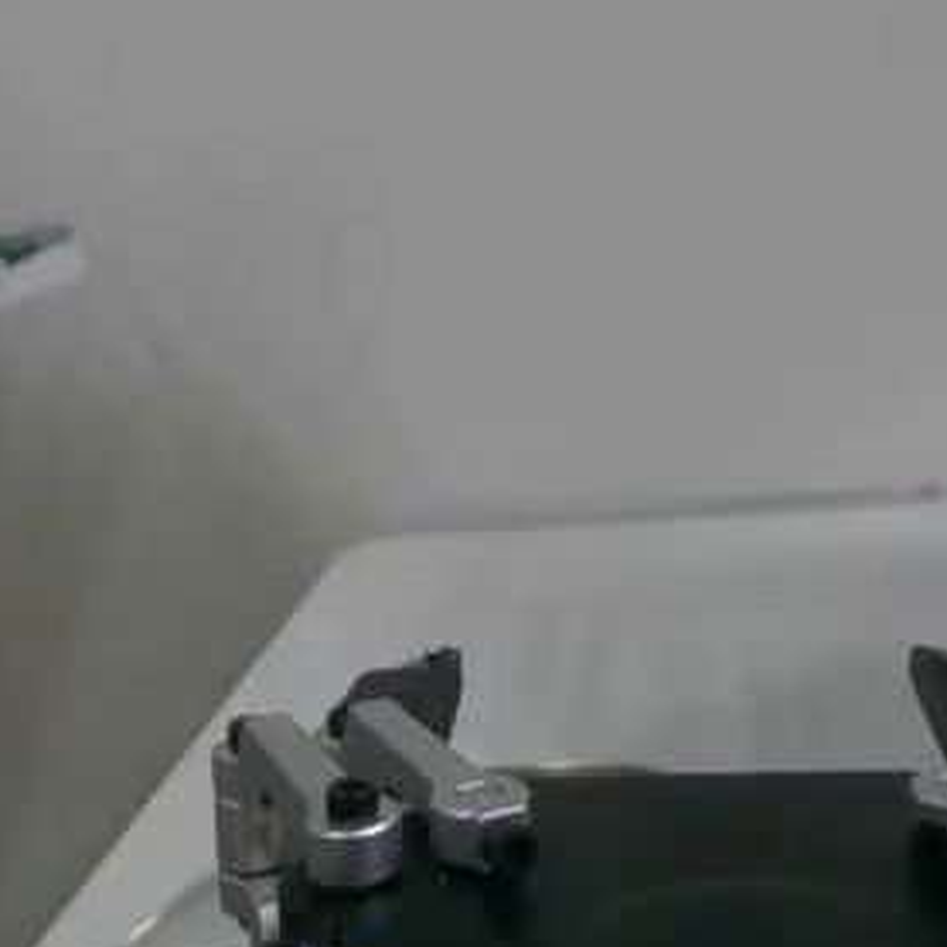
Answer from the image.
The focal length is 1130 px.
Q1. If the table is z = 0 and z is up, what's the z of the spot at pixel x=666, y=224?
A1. Measured up from the table, the spot at pixel x=666, y=224 is at 17.5 cm.

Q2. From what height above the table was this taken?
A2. The lens's height over the table is 27.1 cm.

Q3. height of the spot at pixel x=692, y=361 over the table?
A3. Measured up from the table, the spot at pixel x=692, y=361 is at 9.3 cm.

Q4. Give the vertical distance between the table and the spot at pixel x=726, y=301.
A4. Measured up from the table, the spot at pixel x=726, y=301 is at 12.7 cm.

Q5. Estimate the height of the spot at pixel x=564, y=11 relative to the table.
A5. Measured up from the table, the spot at pixel x=564, y=11 is at 29.7 cm.

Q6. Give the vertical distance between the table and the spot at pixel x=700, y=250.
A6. The spot at pixel x=700, y=250 is 15.9 cm above the table.

